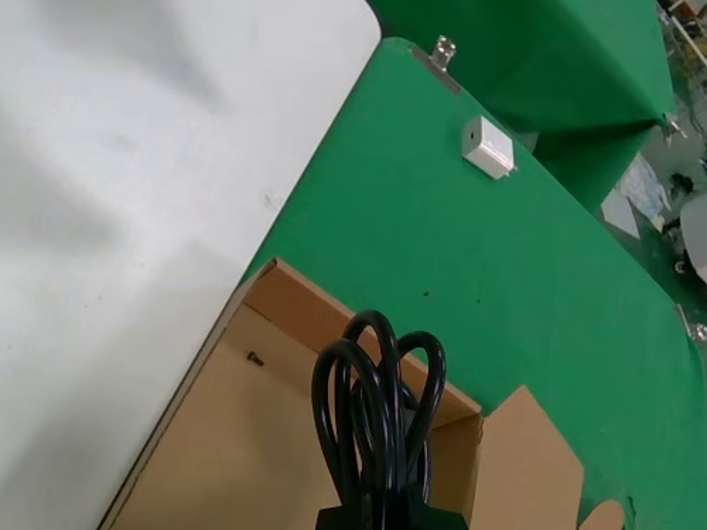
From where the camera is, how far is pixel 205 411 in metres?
0.30

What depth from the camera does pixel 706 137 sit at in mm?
4085

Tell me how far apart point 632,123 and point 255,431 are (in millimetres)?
1067

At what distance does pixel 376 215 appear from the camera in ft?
1.53

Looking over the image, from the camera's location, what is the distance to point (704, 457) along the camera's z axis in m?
0.64

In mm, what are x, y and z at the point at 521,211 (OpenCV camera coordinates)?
(184, -59, 612)

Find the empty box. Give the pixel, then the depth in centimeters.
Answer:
(215, 478), 29.0 centimeters

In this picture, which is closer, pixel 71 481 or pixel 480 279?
pixel 71 481

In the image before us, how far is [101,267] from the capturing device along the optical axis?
30.6cm

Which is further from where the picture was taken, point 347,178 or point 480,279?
point 480,279

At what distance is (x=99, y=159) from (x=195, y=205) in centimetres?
6.2

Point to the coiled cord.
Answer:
[376,406]

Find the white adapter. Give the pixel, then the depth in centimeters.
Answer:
[489, 146], 57.7 centimeters

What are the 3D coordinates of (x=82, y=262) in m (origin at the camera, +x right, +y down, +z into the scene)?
(-0.147, -0.001, 0.301)

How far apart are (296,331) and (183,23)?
0.26 meters

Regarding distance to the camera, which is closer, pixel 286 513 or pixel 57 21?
pixel 286 513

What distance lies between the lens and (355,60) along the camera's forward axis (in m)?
0.55

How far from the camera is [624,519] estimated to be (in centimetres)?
49.3

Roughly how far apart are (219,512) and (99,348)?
10.6 cm

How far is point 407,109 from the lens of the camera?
0.56 metres
